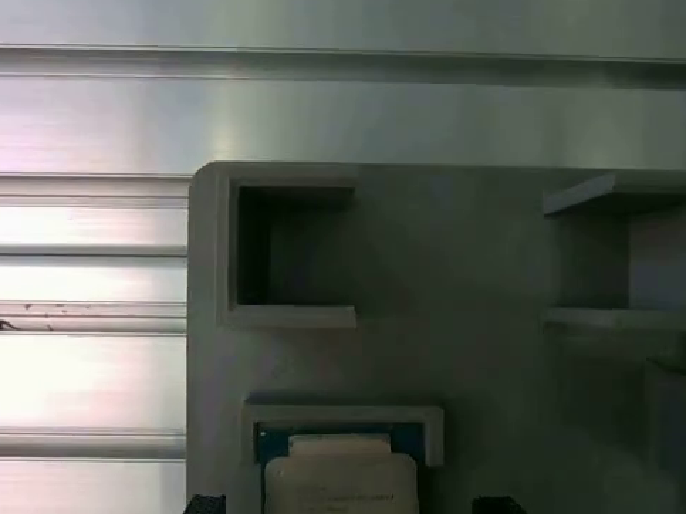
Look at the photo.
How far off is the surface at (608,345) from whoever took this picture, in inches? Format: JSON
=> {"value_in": 6.9}
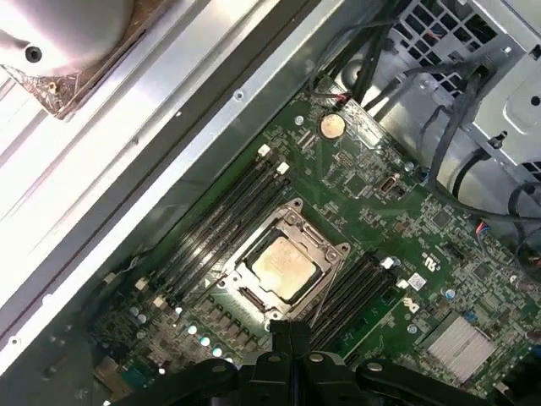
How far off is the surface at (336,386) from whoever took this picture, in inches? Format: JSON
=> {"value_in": 3.8}
